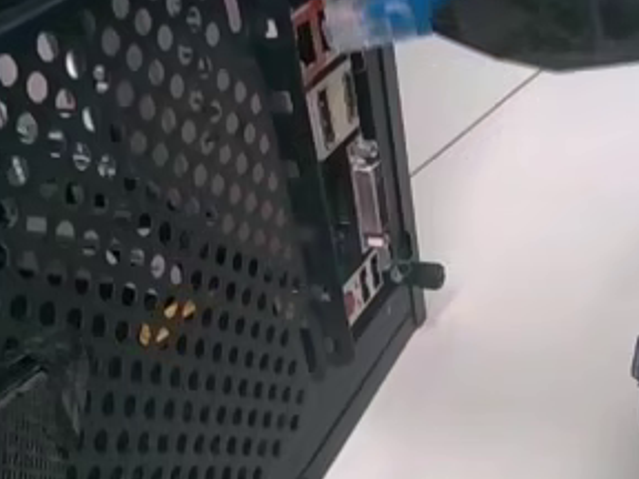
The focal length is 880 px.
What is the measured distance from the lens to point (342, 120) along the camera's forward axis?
27.4 centimetres

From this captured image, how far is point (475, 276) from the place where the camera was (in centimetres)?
36.7

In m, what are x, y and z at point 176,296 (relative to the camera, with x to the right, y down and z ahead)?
(-0.033, 0.013, 0.204)

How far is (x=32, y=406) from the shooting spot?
3.36 inches

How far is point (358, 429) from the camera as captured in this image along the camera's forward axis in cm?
30.5

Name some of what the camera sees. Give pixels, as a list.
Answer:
- mesh vent [138, 240]

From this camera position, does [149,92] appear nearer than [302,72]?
Yes

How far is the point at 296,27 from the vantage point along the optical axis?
23.8 cm

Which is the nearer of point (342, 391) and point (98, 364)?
point (98, 364)

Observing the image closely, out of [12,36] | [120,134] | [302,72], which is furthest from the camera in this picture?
[302,72]

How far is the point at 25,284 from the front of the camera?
15.8 cm

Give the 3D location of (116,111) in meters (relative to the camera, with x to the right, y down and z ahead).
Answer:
(-0.041, -0.026, 0.178)

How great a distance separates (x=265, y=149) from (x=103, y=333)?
74 mm

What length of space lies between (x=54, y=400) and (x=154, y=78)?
0.11 m

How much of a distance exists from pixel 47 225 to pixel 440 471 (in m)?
0.17

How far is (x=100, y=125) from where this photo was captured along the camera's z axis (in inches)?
6.85

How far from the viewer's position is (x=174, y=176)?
7.80 inches

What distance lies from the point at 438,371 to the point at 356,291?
49 millimetres
